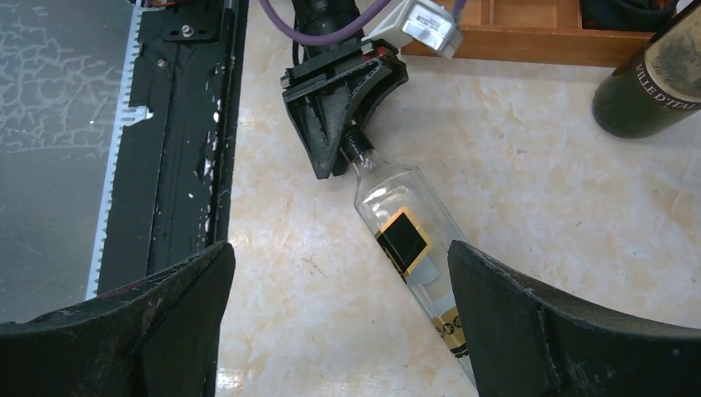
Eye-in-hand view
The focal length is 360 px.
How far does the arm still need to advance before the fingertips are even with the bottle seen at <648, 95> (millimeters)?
180 millimeters ahead.
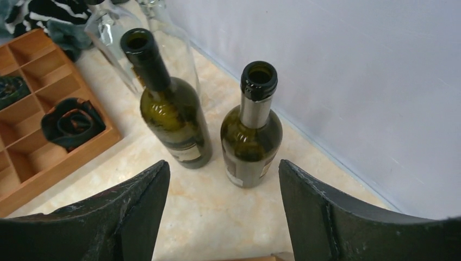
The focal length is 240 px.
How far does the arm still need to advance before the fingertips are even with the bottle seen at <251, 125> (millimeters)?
74 millimeters ahead.
